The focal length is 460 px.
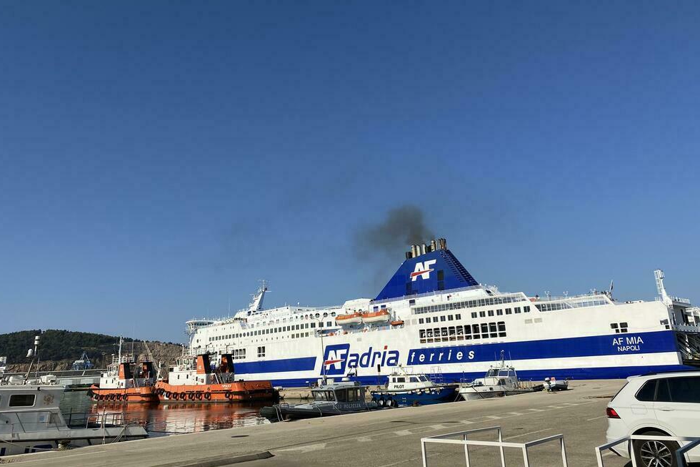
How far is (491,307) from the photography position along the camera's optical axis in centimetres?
4539

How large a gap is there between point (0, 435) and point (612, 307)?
1619 inches

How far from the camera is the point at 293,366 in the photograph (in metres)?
59.2

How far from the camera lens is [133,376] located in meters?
60.9

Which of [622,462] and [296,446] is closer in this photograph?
[622,462]

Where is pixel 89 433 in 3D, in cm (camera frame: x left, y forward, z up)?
(1092, 1937, -841)

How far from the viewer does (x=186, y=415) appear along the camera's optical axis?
132ft

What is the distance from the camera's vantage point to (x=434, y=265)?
54285 mm

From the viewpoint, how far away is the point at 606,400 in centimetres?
2053

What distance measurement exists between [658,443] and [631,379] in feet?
3.90

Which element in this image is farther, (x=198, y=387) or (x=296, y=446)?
(x=198, y=387)

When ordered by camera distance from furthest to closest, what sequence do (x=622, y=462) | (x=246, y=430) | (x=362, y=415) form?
(x=362, y=415), (x=246, y=430), (x=622, y=462)

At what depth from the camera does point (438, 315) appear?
48632 mm

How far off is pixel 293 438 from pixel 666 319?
3527cm

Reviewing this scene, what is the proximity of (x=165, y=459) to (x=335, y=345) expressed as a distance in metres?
46.3

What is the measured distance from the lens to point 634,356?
3714 centimetres

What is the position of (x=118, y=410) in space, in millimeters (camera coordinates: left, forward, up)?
(25398, 50756, -19453)

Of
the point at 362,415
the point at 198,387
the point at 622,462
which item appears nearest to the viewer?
the point at 622,462

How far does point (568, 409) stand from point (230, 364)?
4093 cm

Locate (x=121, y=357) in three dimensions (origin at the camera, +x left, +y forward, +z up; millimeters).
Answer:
(31501, 63734, -17233)

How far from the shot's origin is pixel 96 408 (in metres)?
54.1

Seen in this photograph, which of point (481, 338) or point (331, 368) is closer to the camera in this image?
point (481, 338)

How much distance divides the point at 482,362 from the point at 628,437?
41843 mm
